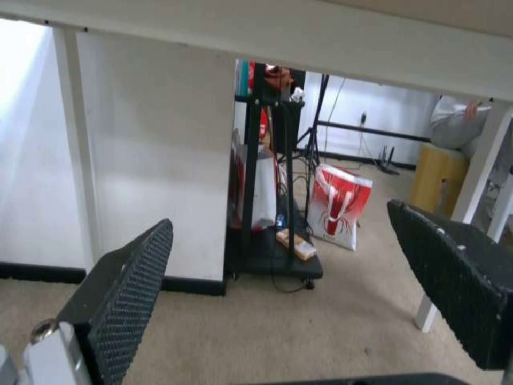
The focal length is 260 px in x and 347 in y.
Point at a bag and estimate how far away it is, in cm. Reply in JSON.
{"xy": [341, 193], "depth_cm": 135.9}
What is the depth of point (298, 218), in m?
1.435
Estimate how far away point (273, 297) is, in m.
1.042
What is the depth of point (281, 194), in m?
1.649
